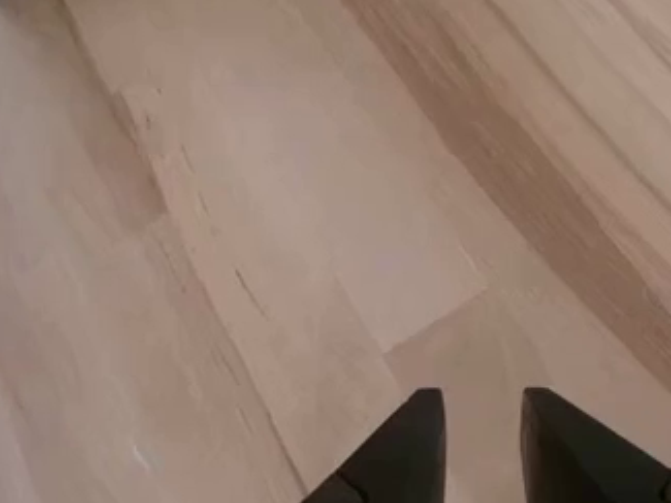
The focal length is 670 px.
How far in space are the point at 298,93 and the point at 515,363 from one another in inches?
5.81

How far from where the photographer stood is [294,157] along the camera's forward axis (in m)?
0.283

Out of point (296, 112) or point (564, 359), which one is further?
point (296, 112)

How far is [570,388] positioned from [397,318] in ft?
0.219

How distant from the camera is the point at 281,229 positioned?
10.71 inches

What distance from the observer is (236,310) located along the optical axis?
26.5cm

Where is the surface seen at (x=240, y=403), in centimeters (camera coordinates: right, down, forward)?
(-3.4, 5.6, 25.0)

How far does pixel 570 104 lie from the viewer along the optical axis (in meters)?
0.256

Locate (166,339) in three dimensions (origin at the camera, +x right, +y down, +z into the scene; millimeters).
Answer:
(-64, 34, 269)

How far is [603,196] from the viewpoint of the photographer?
0.238 m

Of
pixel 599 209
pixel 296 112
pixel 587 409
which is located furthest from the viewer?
pixel 296 112

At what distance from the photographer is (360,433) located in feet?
0.763

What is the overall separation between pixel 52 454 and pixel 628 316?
0.219 meters

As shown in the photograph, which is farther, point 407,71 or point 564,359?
point 407,71

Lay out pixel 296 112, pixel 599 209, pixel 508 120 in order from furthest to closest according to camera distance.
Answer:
pixel 296 112 > pixel 508 120 > pixel 599 209

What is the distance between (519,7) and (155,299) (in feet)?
0.627

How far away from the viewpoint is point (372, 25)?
29.7 cm

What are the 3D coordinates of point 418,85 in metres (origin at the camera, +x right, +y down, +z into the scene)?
(0.035, -0.068, 0.279)

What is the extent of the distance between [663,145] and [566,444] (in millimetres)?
196

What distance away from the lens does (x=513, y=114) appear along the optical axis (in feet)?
0.858

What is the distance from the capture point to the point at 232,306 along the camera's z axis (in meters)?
0.266
